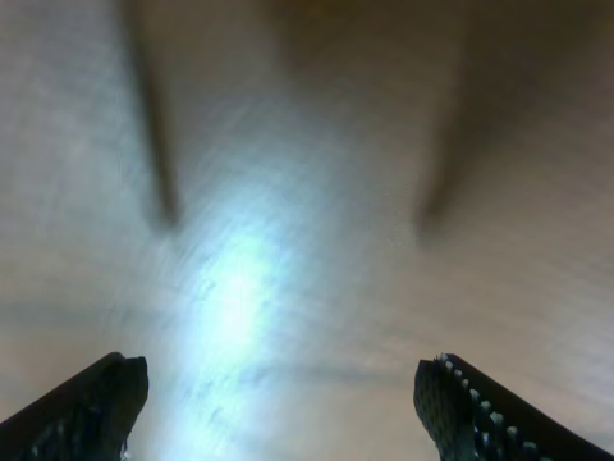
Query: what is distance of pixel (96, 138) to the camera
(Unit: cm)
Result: 9.8 centimetres
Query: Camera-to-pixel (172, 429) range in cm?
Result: 16.2 centimetres
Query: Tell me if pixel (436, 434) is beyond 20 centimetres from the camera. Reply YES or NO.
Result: NO
